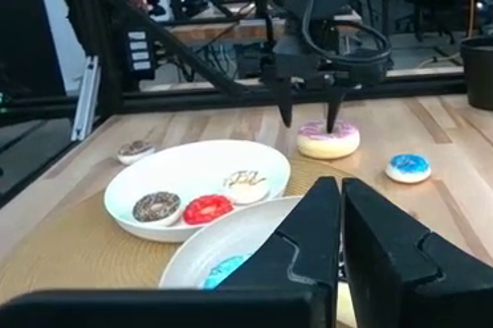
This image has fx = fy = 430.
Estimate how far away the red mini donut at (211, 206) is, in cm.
40.2
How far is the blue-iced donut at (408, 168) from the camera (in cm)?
45.9
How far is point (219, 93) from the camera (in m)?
0.800
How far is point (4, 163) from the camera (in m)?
2.515
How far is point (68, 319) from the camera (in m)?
0.034
